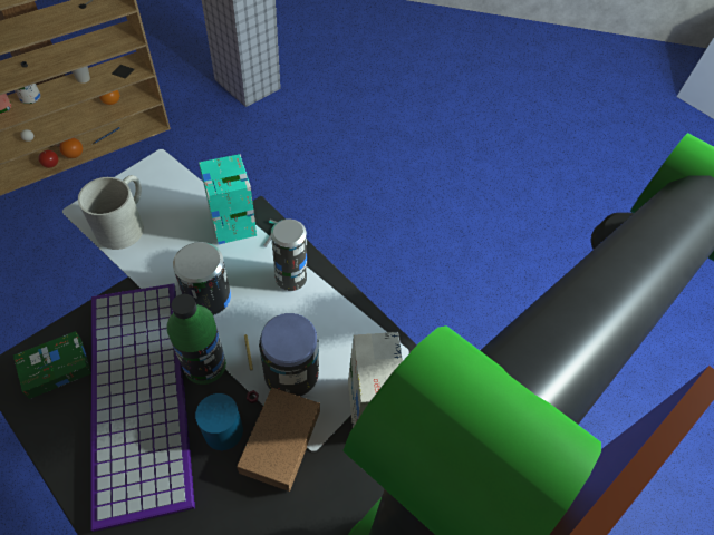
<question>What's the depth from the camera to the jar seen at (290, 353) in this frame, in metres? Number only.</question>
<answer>0.814</answer>
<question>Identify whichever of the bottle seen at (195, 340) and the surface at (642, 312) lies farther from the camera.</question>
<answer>bottle seen at (195, 340)</answer>
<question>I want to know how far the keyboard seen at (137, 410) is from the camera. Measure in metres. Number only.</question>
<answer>0.870</answer>
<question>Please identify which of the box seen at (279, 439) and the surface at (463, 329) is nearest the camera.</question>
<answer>box seen at (279, 439)</answer>
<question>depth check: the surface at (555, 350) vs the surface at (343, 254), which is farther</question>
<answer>surface at (343, 254)</answer>
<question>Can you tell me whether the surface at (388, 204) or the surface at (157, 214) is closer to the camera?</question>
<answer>surface at (157, 214)</answer>
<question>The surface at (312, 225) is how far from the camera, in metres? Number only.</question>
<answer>2.245</answer>
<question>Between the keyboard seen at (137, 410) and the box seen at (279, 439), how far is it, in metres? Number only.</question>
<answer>0.212</answer>
